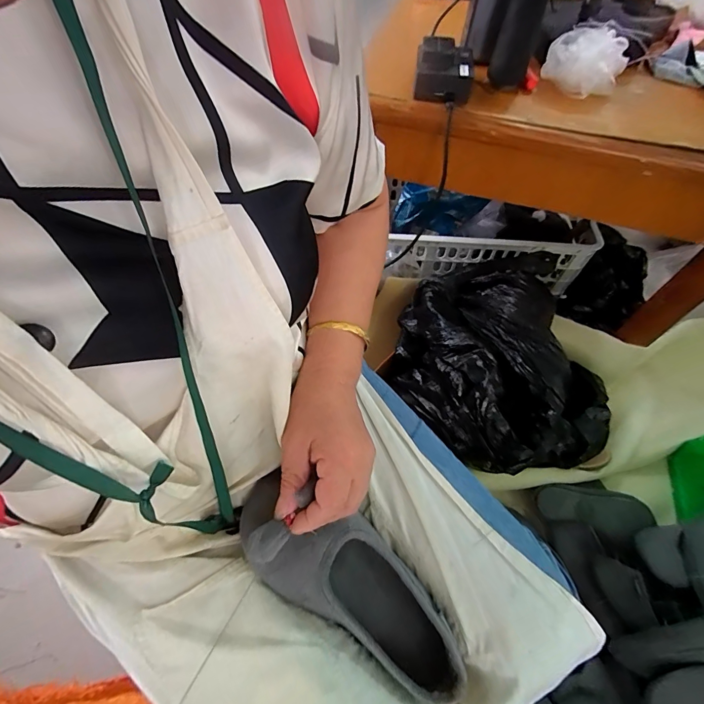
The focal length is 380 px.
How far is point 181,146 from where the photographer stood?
15.5 cm

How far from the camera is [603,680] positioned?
0.564 meters

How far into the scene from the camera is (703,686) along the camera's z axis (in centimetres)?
51.1

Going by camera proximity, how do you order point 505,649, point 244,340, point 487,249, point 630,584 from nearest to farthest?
point 244,340 → point 505,649 → point 630,584 → point 487,249

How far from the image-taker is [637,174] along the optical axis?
0.468 metres

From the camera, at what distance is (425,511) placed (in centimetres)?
35.2

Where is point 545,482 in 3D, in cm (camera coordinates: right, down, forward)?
(37.7, 25.4, 73.8)

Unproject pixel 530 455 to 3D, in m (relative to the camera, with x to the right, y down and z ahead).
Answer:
(0.250, 0.144, 0.528)

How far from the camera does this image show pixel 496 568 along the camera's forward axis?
0.327 meters

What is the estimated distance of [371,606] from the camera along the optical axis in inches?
13.24

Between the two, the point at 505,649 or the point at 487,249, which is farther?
the point at 487,249

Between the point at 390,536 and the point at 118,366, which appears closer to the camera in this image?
the point at 118,366

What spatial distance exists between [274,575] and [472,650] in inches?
7.21

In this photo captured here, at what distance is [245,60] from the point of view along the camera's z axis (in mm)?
169

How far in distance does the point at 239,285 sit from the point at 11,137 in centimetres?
9.8

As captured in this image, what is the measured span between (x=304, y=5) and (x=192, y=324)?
0.168m

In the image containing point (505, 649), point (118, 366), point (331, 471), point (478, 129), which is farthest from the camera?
point (478, 129)

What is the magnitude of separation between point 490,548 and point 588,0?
660 mm

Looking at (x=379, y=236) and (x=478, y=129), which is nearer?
(x=379, y=236)

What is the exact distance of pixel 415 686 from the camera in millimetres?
300

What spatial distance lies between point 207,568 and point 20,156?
31.5 centimetres

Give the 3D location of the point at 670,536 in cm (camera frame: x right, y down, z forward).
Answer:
(57.1, 33.1, 67.8)

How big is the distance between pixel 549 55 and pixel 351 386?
542mm
